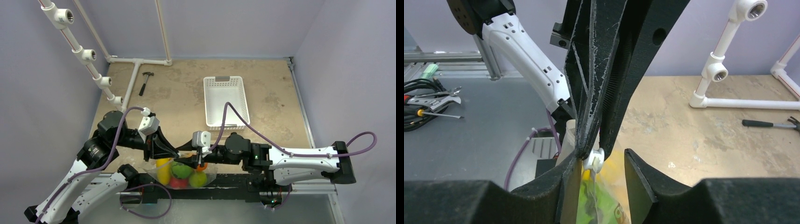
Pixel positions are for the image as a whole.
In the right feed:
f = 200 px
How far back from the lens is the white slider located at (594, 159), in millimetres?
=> 120
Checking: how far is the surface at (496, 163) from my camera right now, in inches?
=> 17.8
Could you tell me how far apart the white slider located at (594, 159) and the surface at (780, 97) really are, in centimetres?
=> 79.5
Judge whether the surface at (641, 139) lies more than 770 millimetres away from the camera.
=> nope
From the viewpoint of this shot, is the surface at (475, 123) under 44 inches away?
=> yep
